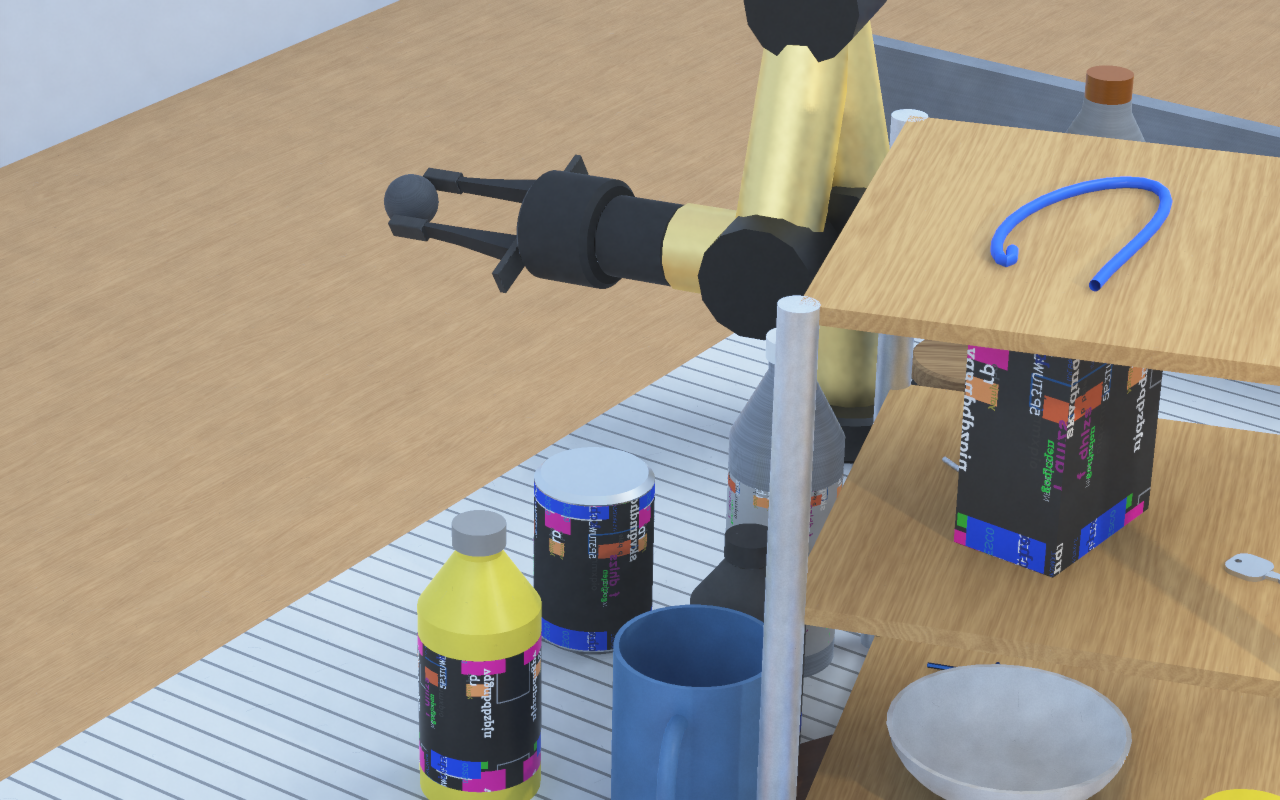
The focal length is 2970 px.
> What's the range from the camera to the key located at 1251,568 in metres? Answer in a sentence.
The depth of the key located at 1251,568 is 1.57 m.
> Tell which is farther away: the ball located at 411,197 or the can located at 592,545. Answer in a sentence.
Checking the ball located at 411,197 against the can located at 592,545, the farther from the camera turns out to be the ball.
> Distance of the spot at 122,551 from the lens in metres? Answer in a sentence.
The spot at 122,551 has a depth from the camera of 3.35 m.
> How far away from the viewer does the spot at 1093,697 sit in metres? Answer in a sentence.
From the look of it, the spot at 1093,697 is 1.71 m from the camera.
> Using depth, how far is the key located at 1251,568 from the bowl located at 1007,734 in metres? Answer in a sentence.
distance from the key located at 1251,568 to the bowl located at 1007,734 is roughly 0.22 m
